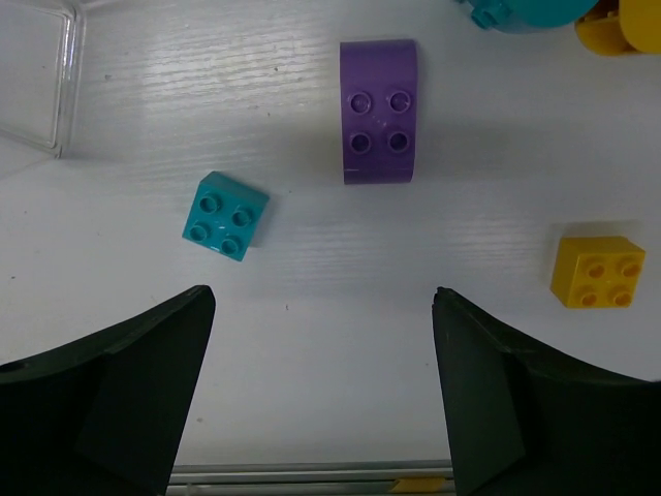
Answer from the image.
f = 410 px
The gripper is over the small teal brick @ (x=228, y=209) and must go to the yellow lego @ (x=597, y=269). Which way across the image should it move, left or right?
Right.
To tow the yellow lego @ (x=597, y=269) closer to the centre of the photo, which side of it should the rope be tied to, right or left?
Left.
